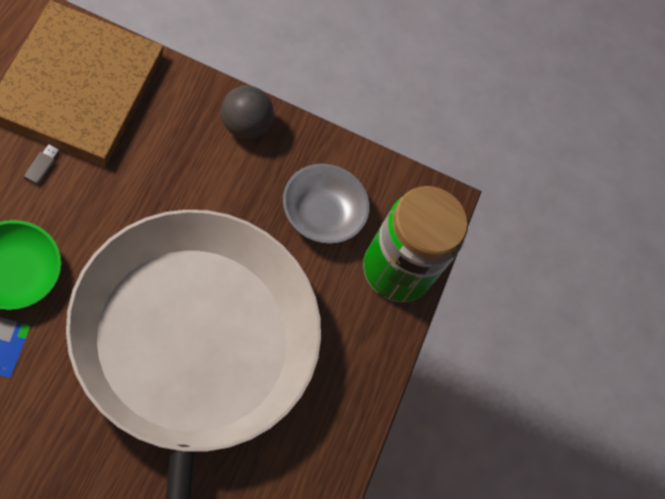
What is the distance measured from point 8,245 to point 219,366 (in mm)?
242

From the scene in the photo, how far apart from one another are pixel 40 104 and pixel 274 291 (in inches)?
12.33

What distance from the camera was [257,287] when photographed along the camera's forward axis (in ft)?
3.204

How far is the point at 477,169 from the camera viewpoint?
1.849 meters

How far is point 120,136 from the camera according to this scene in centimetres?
101.2

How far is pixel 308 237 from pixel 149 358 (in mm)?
202

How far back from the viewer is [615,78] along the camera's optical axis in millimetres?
2002

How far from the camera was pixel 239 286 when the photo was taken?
973 millimetres

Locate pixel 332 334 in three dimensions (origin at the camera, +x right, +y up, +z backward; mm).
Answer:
(-1, -86, -977)

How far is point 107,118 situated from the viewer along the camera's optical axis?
0.999m

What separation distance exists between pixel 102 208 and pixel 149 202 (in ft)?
0.161

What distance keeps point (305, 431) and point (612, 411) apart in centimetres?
93.6

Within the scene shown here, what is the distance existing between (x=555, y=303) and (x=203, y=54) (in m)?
0.806

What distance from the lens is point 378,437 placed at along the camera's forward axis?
0.945 m

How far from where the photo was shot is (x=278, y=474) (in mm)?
911

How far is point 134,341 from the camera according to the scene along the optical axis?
0.929 m

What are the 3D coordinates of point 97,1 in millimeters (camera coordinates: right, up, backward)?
(-451, 476, -1830)

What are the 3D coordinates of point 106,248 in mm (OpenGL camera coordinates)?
(-218, 1, -919)
